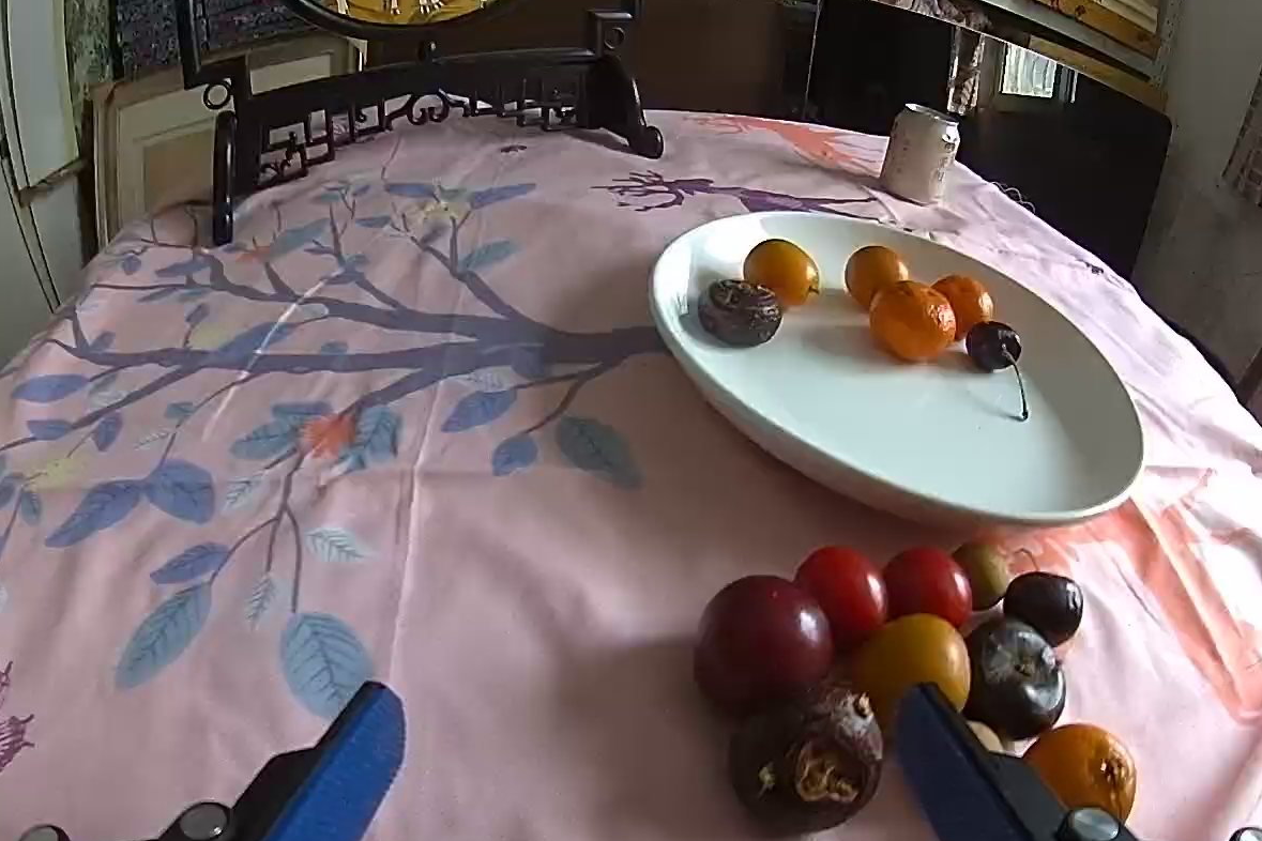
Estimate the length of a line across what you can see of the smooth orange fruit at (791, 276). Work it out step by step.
Real size ~ 3.9 cm
Opposite edges: (752, 250), (816, 292)
Size in pixels = sqrt((816 - 752)**2 + (292 - 250)**2) = 77 px
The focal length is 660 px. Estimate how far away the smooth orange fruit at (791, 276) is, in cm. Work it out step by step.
Distance = focal length * real size / size in pixels = 660 * 3.9 / 77 = 33.4 cm
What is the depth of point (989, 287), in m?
0.351
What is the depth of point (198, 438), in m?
0.238
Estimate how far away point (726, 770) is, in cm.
16.8
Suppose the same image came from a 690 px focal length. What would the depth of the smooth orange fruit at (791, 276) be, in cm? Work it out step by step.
Distance = focal length * real size / size in pixels = 690 * 3.9 / 77 = 34.9 cm
